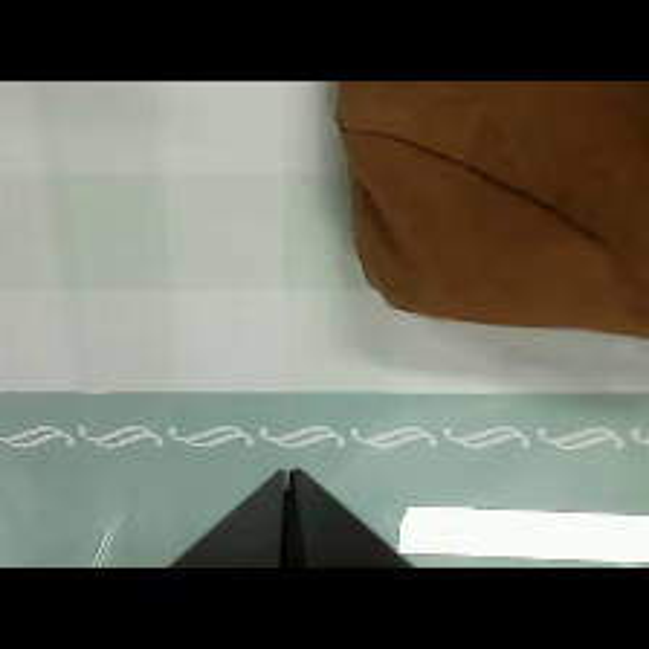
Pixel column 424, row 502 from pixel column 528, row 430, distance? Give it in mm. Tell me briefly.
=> Just about 54 mm.
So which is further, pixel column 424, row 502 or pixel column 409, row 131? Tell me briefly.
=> Pixel column 424, row 502, I'd say.
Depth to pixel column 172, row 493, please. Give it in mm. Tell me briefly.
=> It's roughly 291 mm from the lens.
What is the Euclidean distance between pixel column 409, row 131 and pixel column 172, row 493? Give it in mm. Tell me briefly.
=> ~177 mm
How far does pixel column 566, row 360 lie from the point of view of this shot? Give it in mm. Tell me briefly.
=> 263 mm or so.
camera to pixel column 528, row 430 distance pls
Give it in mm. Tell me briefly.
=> Approximately 278 mm.
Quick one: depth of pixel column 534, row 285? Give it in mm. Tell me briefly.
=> Depth: 248 mm.
